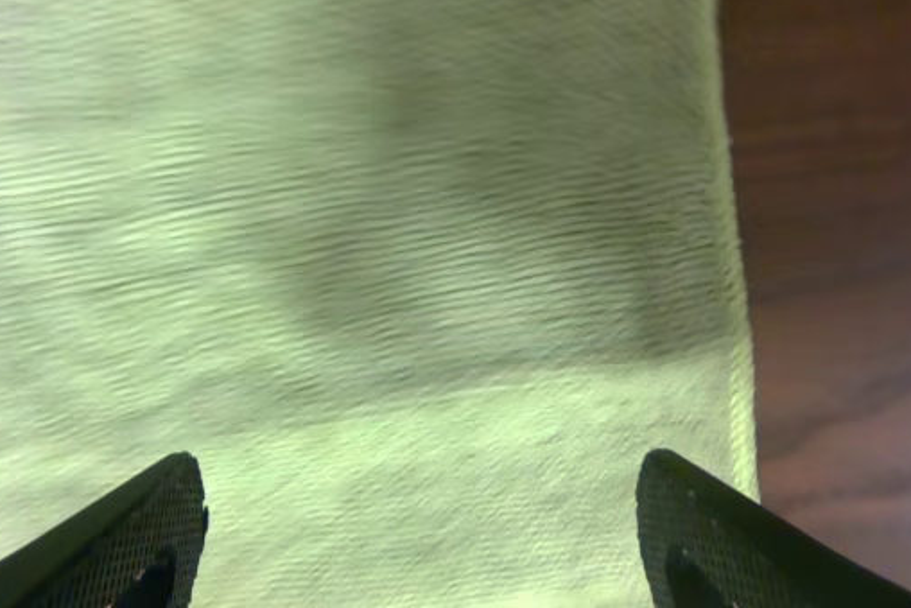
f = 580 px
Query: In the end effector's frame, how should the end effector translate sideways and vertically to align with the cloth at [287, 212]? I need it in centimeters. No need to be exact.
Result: 3cm left and 3cm up
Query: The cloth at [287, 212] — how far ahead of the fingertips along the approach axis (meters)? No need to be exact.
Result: around 0.04m
